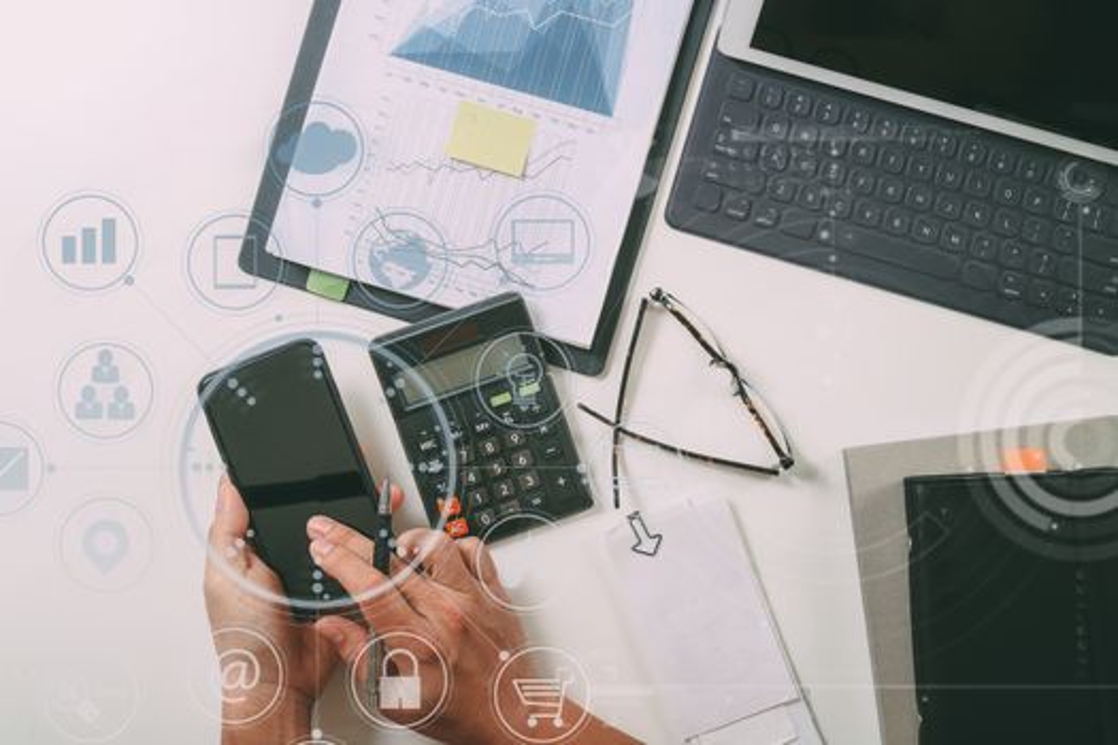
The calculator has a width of 97 millimetres.
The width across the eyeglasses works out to 124 millimetres.
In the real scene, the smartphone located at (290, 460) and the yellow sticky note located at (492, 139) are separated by 232 millimetres, point to point.
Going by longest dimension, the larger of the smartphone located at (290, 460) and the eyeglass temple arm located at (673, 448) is the smartphone.
